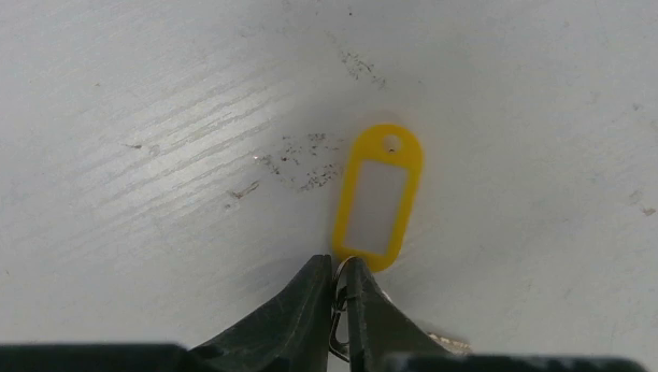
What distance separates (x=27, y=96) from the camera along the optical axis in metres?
0.14

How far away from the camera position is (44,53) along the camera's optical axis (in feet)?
0.45

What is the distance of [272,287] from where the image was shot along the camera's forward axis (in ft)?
0.50

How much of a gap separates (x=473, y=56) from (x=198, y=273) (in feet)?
0.36

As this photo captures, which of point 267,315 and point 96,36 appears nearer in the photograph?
point 267,315

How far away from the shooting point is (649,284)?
0.16 meters

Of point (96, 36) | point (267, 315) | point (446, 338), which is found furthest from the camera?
point (446, 338)

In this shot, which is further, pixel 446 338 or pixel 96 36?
pixel 446 338

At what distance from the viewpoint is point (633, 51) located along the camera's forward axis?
143 mm

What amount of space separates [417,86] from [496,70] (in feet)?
0.08

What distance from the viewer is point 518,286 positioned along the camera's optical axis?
0.16 metres

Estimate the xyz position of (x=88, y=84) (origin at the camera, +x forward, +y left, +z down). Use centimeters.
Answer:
(13.8, 6.9, -2.9)

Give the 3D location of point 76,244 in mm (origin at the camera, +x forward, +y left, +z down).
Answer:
(147, 78, 18)

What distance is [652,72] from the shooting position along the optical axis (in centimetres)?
14.5

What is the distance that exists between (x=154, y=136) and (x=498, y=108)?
10.5cm

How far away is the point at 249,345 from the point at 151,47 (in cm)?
9.7

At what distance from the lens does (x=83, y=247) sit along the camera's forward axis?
0.15 meters

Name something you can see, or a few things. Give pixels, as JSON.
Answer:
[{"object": "single joining ring", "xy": [337, 312]}]
